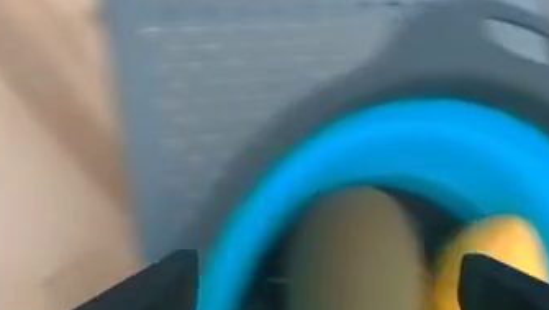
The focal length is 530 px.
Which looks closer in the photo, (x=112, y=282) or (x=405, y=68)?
(x=405, y=68)

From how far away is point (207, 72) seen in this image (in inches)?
15.71

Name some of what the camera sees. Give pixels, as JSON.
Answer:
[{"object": "blue bowl", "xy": [263, 228]}]

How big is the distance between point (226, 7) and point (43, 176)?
182 millimetres

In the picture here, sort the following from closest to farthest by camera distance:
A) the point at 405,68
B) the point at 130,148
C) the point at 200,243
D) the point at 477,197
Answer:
the point at 200,243
the point at 405,68
the point at 477,197
the point at 130,148

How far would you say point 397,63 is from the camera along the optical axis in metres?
0.17

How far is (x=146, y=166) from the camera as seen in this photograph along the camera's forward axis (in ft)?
1.22

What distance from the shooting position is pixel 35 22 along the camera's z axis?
374mm

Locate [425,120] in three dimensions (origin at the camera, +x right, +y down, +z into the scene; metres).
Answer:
(0.053, -0.012, 0.187)

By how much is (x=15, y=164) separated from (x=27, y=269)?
6.9 centimetres

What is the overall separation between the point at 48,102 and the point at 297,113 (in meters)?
0.26

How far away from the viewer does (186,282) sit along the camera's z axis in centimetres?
9.6

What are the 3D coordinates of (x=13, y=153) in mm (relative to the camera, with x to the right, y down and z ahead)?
(-170, -1, 352)

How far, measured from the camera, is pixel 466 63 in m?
0.18

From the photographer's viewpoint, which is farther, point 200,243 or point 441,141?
point 441,141

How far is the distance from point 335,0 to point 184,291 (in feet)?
1.24

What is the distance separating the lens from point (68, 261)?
1.135 feet

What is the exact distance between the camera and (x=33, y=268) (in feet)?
1.11
